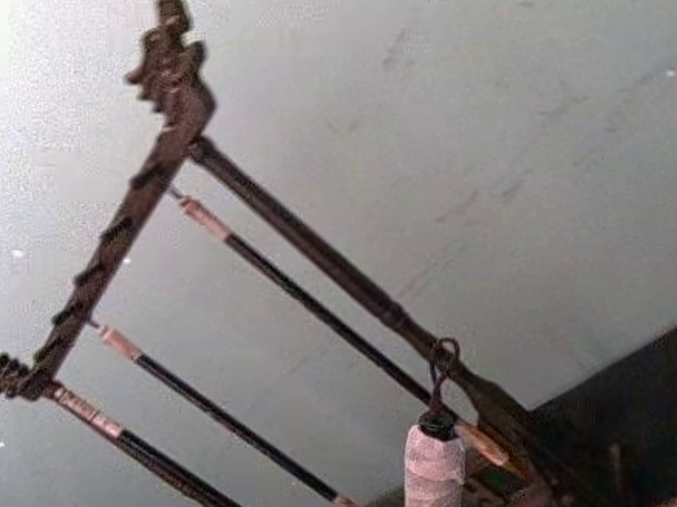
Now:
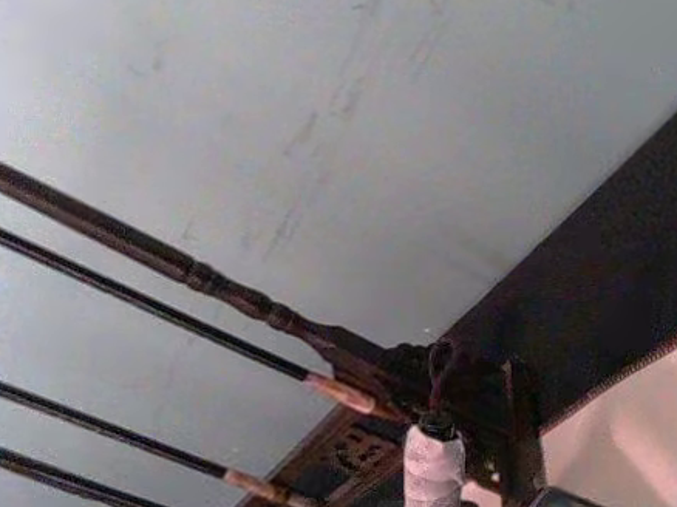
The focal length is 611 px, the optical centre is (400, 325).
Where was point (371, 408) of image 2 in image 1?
[503, 462]
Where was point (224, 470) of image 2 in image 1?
[335, 495]
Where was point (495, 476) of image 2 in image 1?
out of view
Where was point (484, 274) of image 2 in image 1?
[586, 362]
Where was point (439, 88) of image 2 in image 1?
[594, 193]
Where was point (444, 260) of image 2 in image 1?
[553, 342]
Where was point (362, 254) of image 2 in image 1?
[479, 322]
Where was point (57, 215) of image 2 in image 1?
[296, 240]
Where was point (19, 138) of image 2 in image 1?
hidden
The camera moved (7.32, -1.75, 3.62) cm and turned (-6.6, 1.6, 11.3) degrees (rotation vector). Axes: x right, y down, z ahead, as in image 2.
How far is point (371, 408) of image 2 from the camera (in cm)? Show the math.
Match in image 1: (503, 462)
Lens distortion: small
With the camera's turn undone = (503, 462) rotated by (6.6, -1.6, -11.3) degrees = (501, 369)
Disparity in x = 501 - 371 = 130 px
Pixels from centre = 501 - 400 = 101 px
Depth = (focal length * move right - pixels from centre * move ahead) / disparity = (611 * 7.32 - 101 * 3.62) / 130 = (4472.52 - 365.62) / 130 = 4106.9 / 130 = 31.6 cm
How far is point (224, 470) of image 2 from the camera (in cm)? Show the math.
Match in image 1: (335, 495)
Lens distortion: small
With the camera's turn undone = (335, 495) rotated by (6.6, -1.6, -11.3) degrees = (347, 433)
Disparity in x = 347 - 224 = 123 px
Pixels from centre = 347 - 400 = -53 px
Depth = (focal length * move right - pixels from centre * move ahead) / disparity = (611 * 7.32 - (-53) * 3.62) / 123 = (4472.52 - (-191.86)) / 123 = 4664.38 / 123 = 37.9 cm
